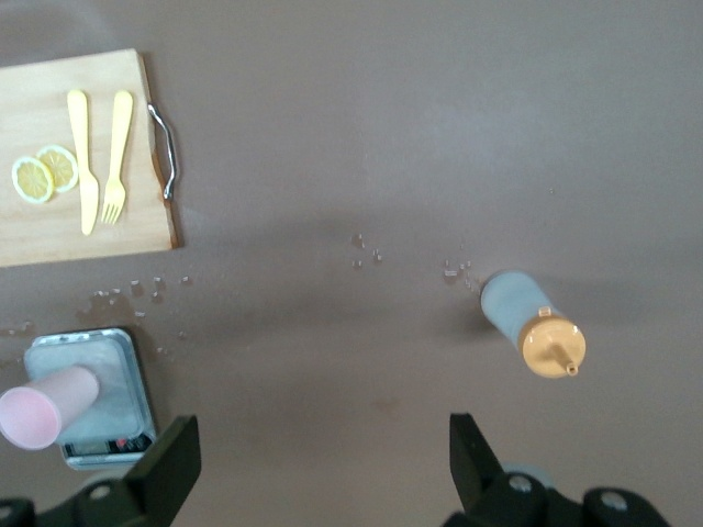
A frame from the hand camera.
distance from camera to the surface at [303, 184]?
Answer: 52.1 cm
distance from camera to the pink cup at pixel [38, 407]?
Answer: 47.7 cm
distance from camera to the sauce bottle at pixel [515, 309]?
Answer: 42.6 cm
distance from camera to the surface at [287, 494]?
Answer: 61.6 cm
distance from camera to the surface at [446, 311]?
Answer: 53.5 cm
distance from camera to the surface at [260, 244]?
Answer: 54.3 cm
